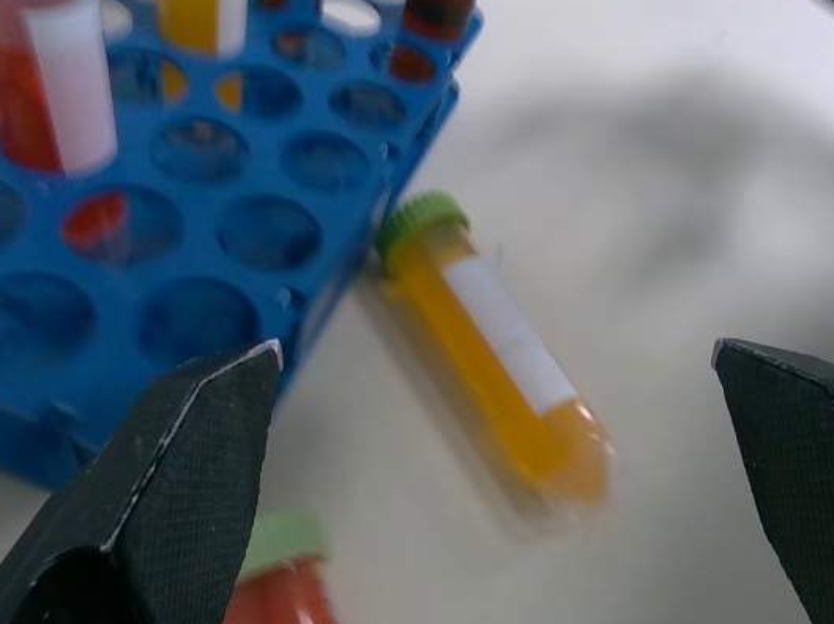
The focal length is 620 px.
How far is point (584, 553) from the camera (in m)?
0.186
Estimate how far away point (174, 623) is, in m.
0.063
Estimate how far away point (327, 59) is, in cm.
23.1
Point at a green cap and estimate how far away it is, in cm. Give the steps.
Pixel: (429, 210)
Opposite edges: (375, 248), (457, 203)
Size in the image = sqrt((457 - 375)**2 + (248 - 203)**2) = 94 px
Real size ~ 3.3 cm
Distance = focal length * real size / size in the image = 620 * 3.3 / 94 = 21.8 cm
